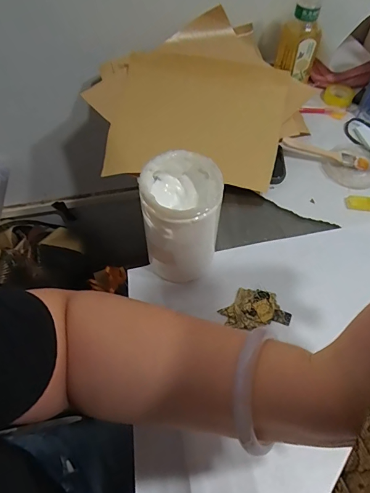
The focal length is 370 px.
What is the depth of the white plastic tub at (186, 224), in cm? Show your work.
Endpoints: (177, 149), (193, 280)
True size ≈ 15.1 cm
Size in the image = √((193 - 177)² + (280 - 149)²) = 132 px
Depth = focal length · true size / size in the image = 370 · 15.1 / 132 = 42.3 cm
